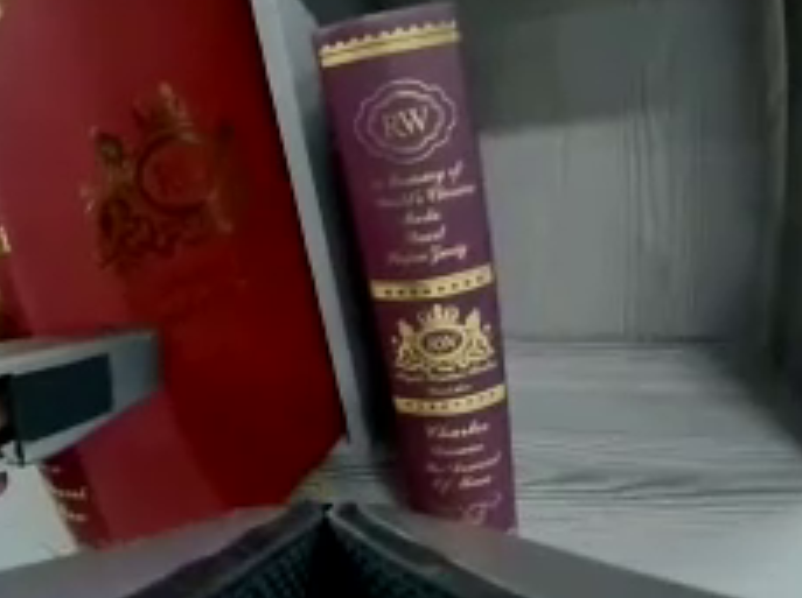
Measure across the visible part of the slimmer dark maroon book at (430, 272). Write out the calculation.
Real size ~ 4.2 cm
Endpoints: (364, 283), (492, 263)
Size in pixels = sqrt((492 - 364)**2 + (283 - 263)**2) = 130 px
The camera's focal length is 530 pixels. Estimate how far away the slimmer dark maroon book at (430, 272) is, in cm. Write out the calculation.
Distance from the camera = focal length * real size / size in pixels = 530 * 4.2 / 130 = 17.1 cm
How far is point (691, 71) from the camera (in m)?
0.264
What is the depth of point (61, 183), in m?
0.166
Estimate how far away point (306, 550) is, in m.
0.094
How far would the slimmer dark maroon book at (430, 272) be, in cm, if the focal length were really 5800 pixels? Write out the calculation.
Distance from the camera = focal length * real size / size in pixels = 5800 * 4.2 / 130 = 187.4 cm
